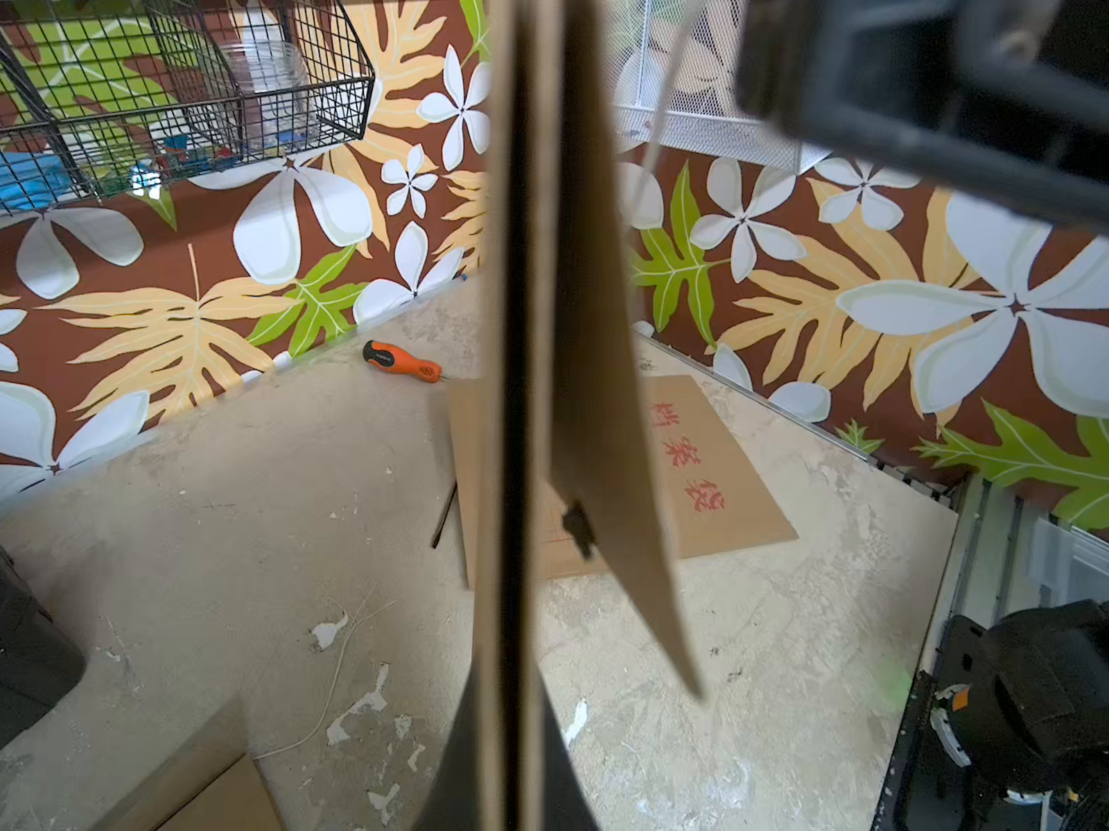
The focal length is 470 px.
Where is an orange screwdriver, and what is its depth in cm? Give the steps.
Pixel: (385, 356)
Endpoints: (362, 350), (441, 373)
Size in pixels = √((441 - 362)² + (373 - 350)²) = 82 px
True size ≈ 11.0 cm
Distance = focal length · true size / size in pixels = 470 · 11.0 / 82 = 63.0 cm
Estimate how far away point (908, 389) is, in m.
0.55
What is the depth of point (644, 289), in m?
0.75
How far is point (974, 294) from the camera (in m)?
0.47
